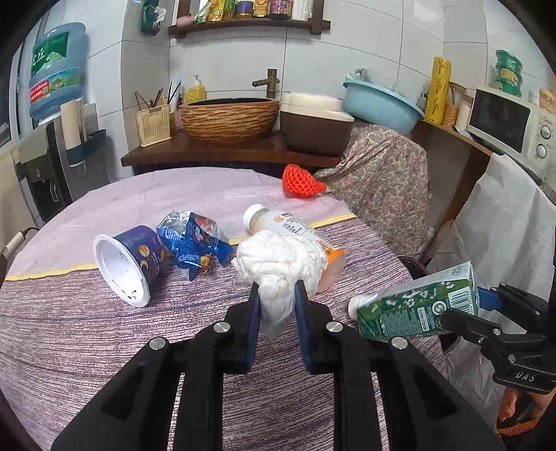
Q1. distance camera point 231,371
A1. I'd estimate 6.6 centimetres.

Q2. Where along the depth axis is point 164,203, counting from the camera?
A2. The depth is 35.7 centimetres.

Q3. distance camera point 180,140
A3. It's 72.2 centimetres away.

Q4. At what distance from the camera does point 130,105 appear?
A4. Estimated at 57.1 centimetres.

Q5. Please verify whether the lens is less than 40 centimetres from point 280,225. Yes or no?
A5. Yes.

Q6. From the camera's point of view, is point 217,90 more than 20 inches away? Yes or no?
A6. Yes.

